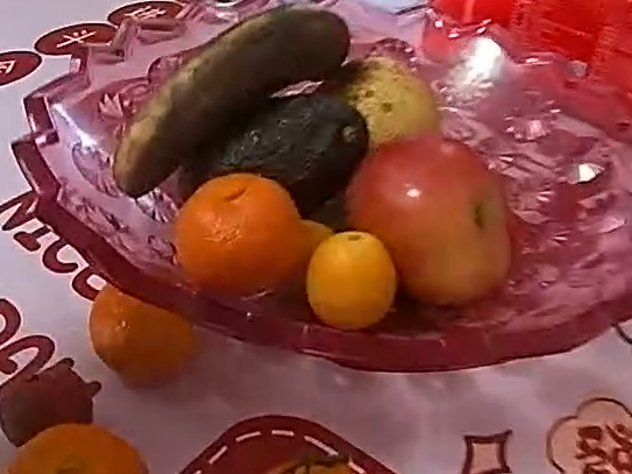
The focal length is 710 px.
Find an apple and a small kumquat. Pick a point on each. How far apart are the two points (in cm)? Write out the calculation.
Apple: pixel (441, 213), depth ≈ 25.3 cm
Small kumquat: pixel (350, 280), depth ≈ 24.4 cm
Gap in the image plane ≈ 4.0 cm
Depth gap = 25.3 − 24.4 = 0.9 cm
Total distance = √(gap in the image plane² + depth gap²) = √(4.0² + 0.9²) = 4.1 cm
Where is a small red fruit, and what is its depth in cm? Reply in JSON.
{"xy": [48, 407], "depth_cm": 21.6}
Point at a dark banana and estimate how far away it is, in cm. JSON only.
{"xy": [227, 87], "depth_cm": 25.1}
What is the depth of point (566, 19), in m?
0.427
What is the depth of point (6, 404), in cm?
21.6
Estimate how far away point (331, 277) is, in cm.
24.5
